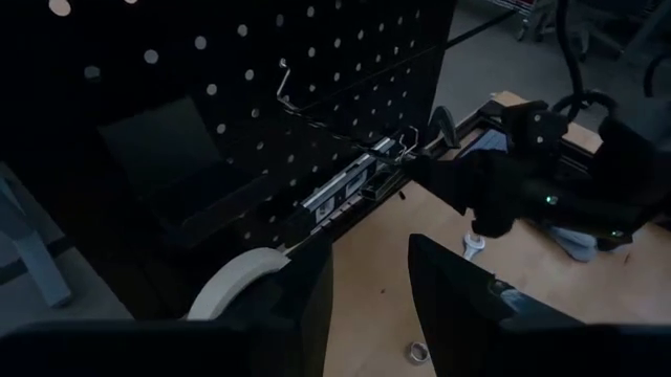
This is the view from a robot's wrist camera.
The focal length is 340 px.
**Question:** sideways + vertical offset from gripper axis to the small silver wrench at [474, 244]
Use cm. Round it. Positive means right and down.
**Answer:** [18, 17]

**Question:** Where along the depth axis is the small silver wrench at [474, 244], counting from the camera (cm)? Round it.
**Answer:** 47

